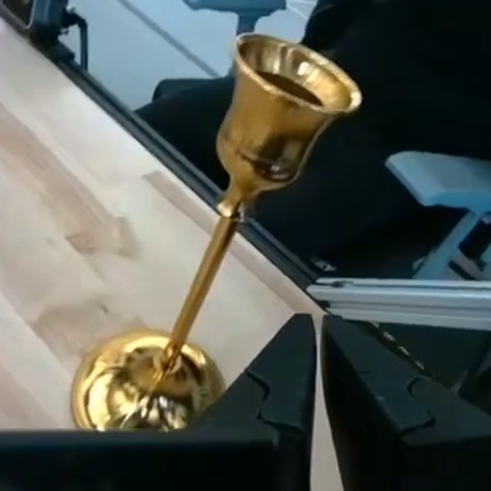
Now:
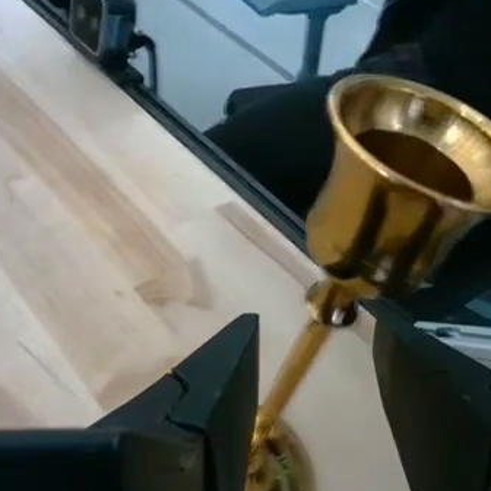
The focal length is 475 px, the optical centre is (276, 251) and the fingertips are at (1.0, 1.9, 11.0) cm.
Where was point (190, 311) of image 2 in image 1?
[117, 260]
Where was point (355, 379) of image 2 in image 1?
[260, 318]
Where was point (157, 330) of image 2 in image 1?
[86, 274]
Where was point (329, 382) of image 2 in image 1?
[238, 320]
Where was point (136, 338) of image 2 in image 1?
[67, 279]
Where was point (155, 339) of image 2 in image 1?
[85, 281]
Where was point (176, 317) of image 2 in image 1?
[104, 264]
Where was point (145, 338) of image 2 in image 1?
[75, 279]
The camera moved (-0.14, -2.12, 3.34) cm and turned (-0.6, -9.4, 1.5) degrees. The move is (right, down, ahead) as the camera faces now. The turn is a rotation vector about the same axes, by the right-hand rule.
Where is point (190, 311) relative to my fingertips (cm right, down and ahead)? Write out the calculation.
In image 1: (117, 260)
Lens distortion: small
Without the rotation = (117, 260) rotated by (0.6, 9.4, -1.5) degrees = (200, 258)
Parallax in y = 258 - 311 = -53 px
Pixels from centre = 258 - 251 = 7 px
Depth = (focal length · move down - pixels from centre · move ahead) / parallax = (475 · (-2.12) - 7 · 3.34) / (-53) = (-1007 - 23.38) / (-53) = -1030.38 / (-53) = 19.4 cm
Right of the camera = (x - centre x) · depth / focal length = (190 - 276) · 19.4 / 475 = -3.5 cm
Down from the camera = (y - centre y) · depth / focal length = (311 - 251) · 19.4 / 475 = 2.5 cm
Offset = (right, down, depth) - fingertips = (-3.5, 2.5, 19.4) - (1.0, 1.9, 11.0) = (-4.5, 0.6, 8.4) cm
If I closed now, would that point be between the fingertips? no
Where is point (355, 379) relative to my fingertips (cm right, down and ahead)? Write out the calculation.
In image 1: (260, 318)
Lens distortion: small
Without the rotation = (260, 318) rotated by (0.6, 9.4, -1.5) degrees = (340, 313)
Parallax in y = 313 - 379 = -66 px
Pixels from centre = 313 - 251 = 62 px
Depth = (focal length · move down - pixels from centre · move ahead) / parallax = (475 · (-2.12) - 62 · 3.34) / (-66) = (-1007 - 207.08) / (-66) = -1214.08 / (-66) = 18.4 cm
Right of the camera = (x - centre x) · depth / focal length = (355 - 276) · 18.4 / 475 = 3.1 cm
Down from the camera = (y - centre y) · depth / focal length = (379 - 251) · 18.4 / 475 = 5.0 cm
Offset = (right, down, depth) - fingertips = (3.1, 5.0, 18.4) - (1.0, 1.9, 11.0) = (2.1, 3.1, 7.4) cm
If I closed now, would that point be between the fingertips? no
